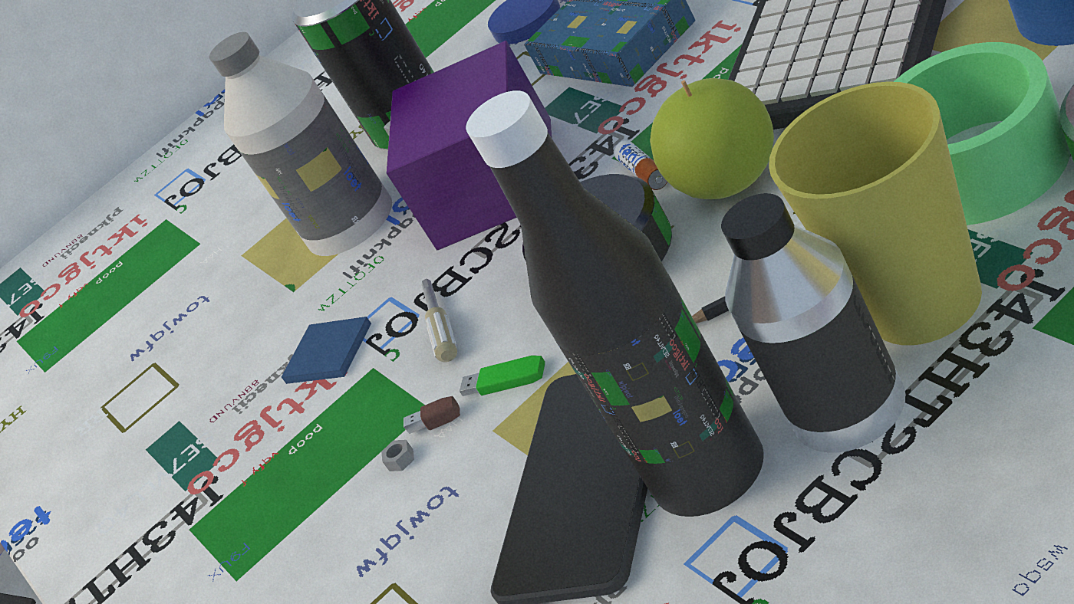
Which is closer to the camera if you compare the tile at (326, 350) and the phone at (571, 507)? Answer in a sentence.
Of the tile at (326, 350) and the phone at (571, 507), the shallower in depth is the phone.
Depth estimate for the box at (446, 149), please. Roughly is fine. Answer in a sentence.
The box at (446, 149) has a depth from the camera of 1.04 m.
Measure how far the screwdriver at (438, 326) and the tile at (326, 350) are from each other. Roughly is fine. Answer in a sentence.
The real-world distance between the screwdriver at (438, 326) and the tile at (326, 350) is approximately 0.09 m.
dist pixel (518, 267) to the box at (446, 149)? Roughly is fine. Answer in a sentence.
The straight-line distance between pixel (518, 267) and the box at (446, 149) is 0.09 m.
